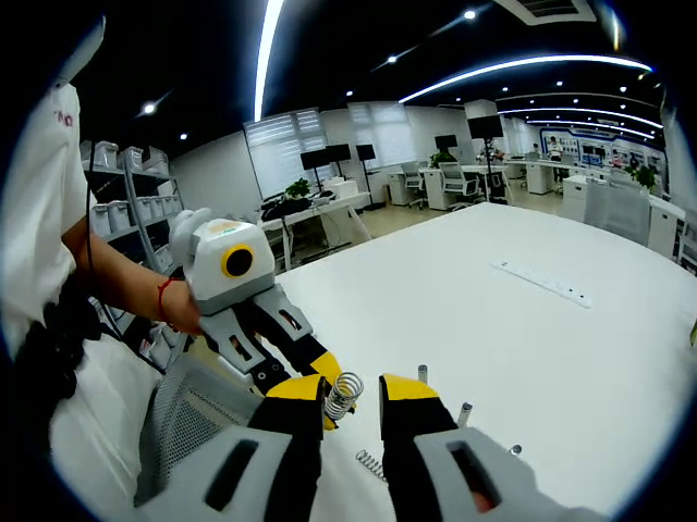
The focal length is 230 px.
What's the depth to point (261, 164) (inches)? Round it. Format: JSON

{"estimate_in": 159}

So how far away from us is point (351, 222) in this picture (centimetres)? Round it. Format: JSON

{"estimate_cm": 299}

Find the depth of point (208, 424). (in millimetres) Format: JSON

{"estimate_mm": 199}

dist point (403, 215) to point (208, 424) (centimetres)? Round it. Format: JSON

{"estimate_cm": 406}

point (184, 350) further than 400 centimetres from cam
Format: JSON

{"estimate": false}

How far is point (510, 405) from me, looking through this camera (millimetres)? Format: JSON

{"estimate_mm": 207}

